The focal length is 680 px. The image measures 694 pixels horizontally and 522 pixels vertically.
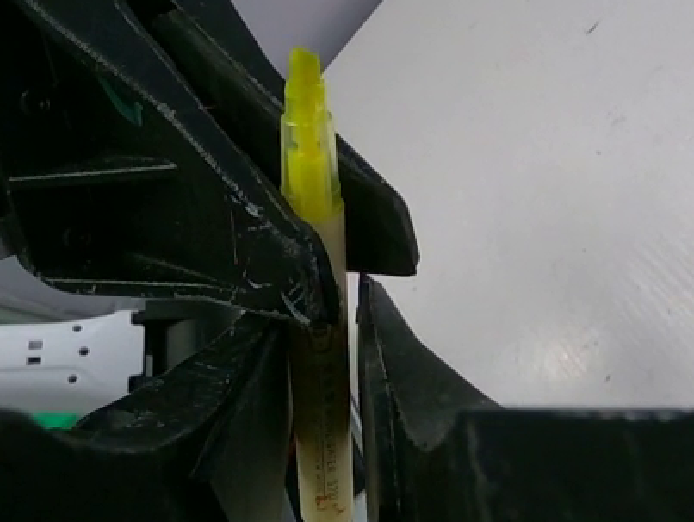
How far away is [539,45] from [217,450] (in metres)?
0.480

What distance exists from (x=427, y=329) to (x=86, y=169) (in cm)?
38.3

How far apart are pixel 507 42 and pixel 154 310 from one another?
13.02 inches

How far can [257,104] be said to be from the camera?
4.58 inches

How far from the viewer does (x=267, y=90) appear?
0.387 ft

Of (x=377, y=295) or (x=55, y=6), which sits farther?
(x=377, y=295)

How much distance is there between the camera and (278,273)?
0.358ft

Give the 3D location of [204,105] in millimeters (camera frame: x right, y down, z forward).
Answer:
(-26, -28, 121)

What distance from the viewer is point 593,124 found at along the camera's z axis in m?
0.444

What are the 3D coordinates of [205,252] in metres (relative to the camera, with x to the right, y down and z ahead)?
(-0.025, -0.002, 0.123)

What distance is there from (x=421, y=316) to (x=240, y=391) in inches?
16.37

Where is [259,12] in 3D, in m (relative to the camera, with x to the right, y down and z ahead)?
(-0.083, -0.235, 0.625)

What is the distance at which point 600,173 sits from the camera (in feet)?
1.415

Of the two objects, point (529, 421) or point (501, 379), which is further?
point (501, 379)

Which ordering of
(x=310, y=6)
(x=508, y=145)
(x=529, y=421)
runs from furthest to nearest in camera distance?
(x=310, y=6), (x=508, y=145), (x=529, y=421)

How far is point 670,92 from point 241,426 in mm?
406

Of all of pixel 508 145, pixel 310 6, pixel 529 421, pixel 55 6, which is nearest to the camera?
pixel 529 421

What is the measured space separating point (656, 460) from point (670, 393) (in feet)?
1.230

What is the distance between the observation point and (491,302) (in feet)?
1.518

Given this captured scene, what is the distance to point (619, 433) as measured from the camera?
35mm

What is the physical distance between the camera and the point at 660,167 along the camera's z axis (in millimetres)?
404

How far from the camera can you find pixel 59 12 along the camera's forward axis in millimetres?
114

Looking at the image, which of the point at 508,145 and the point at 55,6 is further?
the point at 508,145
